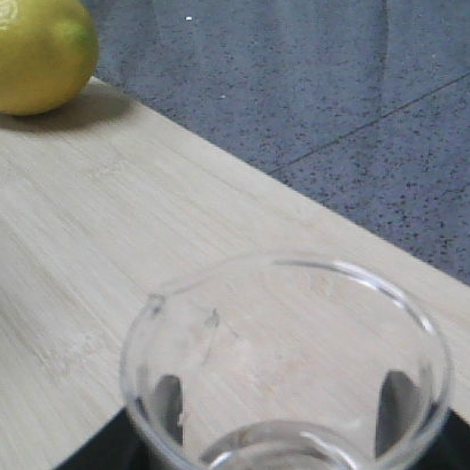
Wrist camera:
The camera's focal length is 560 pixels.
Prompt: Could you tell me the side and height adjustment to line the gripper up with the lemon? Give it in centimetres. Tell me briefly.
Response: 11.8 centimeters left and 6.8 centimeters up, then it's aligned.

Prompt: how far ahead along the gripper direction is the lemon
Give it in centimetres. Tell me briefly.
Response: Roughly 17.4 centimeters ahead of the tips.

